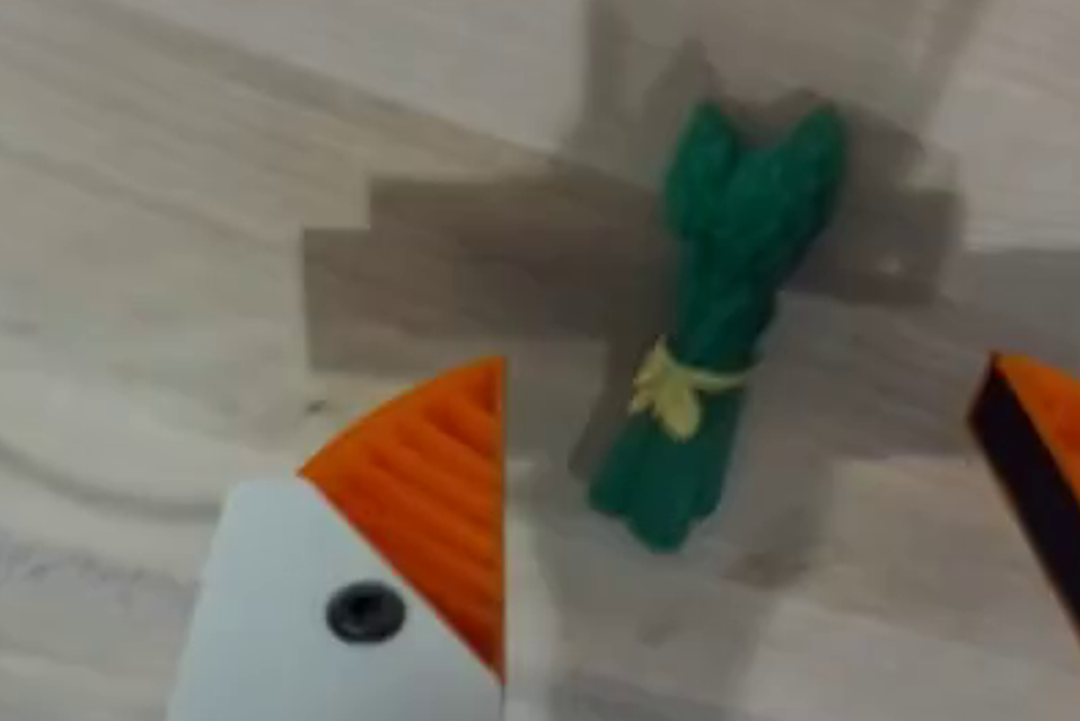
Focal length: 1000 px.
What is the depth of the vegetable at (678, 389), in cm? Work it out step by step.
Actual size ~ 9.1 cm
Opposite edges: (630, 526), (767, 144)
Size in the image = sqrt((767 - 630)**2 + (526 - 144)**2) = 406 px
Distance from the camera = focal length * actual size / size in the image = 1000 * 9.1 / 406 = 22.4 cm
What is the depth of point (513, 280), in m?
0.220
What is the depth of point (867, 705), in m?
0.275
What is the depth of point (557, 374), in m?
0.231
